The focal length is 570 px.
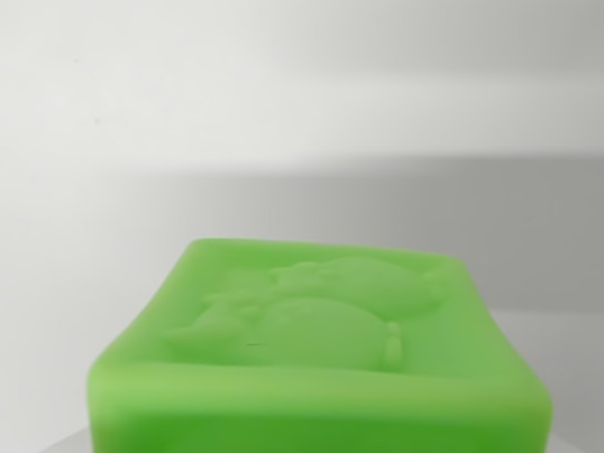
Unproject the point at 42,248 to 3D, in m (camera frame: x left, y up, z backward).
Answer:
(0.093, -0.008, -0.210)

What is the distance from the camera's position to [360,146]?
19.4cm

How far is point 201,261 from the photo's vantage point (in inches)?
3.80

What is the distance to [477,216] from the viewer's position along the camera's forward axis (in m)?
0.198

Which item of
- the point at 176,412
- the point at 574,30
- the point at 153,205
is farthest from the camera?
the point at 153,205

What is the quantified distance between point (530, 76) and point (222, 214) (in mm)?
113

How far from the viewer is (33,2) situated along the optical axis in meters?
0.188

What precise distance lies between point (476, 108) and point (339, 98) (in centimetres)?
4.6

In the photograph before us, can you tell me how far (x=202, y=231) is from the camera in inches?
8.07

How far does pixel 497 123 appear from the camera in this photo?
0.189 m

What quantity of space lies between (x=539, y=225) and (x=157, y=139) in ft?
0.445

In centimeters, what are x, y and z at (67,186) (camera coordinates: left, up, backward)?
(8.1, 1.4, -20.3)

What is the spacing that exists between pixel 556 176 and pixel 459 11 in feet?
0.210

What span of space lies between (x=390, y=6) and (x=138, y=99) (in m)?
0.087

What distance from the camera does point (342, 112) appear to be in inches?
7.53

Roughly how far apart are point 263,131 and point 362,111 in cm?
3.4

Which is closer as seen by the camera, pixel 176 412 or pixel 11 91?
pixel 176 412

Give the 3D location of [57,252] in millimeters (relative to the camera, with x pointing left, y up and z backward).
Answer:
(88, -10, -210)

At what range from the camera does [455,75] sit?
186 millimetres

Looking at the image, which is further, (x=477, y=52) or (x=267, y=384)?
(x=477, y=52)

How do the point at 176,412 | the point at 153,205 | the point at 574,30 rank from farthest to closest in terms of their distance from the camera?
the point at 153,205, the point at 574,30, the point at 176,412

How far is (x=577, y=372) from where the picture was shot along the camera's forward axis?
0.212 metres
